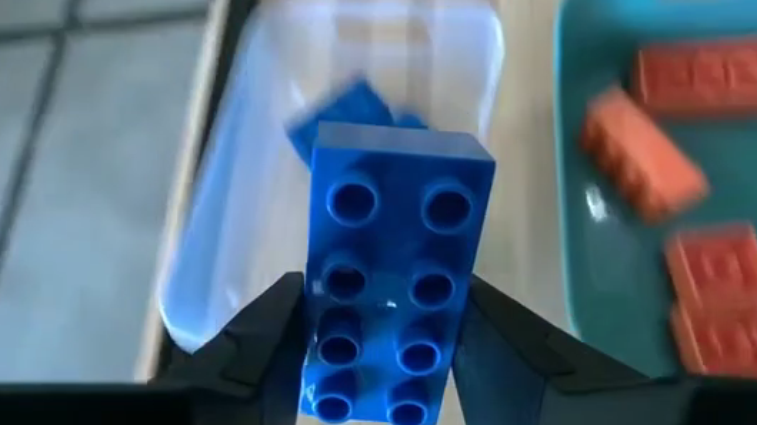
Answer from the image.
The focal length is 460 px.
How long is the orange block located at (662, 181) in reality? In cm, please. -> Around 6.5cm
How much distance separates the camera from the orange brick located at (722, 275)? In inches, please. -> Around 8.4in
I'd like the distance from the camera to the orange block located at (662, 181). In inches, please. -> Around 8.7in
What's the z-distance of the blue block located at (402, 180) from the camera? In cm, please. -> Around 8.0cm
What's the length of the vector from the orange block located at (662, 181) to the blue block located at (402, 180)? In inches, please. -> Around 8.1in
